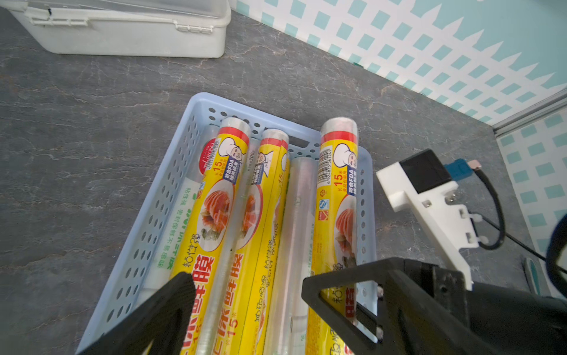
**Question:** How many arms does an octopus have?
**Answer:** Eight arms

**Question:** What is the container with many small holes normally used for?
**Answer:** It is normally used for storing and organizing items.

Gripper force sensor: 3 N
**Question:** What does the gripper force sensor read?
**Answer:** The gripper force sensor reads 3 N.

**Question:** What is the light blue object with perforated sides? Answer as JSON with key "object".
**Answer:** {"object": "basket"}

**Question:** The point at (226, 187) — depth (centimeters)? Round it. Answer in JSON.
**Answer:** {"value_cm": 21}

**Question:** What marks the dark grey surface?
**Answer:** Lighter, stone-like veins

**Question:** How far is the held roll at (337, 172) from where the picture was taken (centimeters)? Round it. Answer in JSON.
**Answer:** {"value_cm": 20}

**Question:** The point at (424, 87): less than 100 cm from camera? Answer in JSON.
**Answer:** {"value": true}

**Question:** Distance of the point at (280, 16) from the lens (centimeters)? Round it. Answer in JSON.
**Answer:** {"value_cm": 47}

